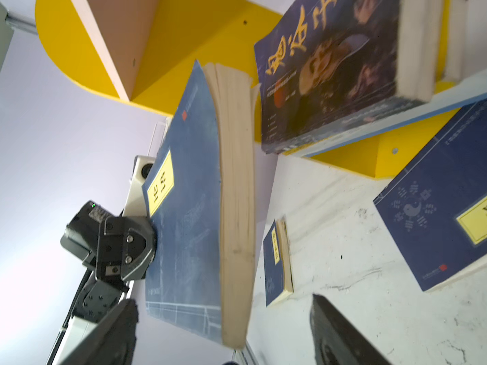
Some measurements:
how far forward along the tool axis is the navy book located at x=471, y=192 relative to the finger tips
[A] 6.8 centimeters
[B] 13.9 centimeters
=> B
What left-right shift would put the TCP in line with the navy book located at x=471, y=192?
[A] 25.9 centimeters left
[B] 25.9 centimeters right
=> B
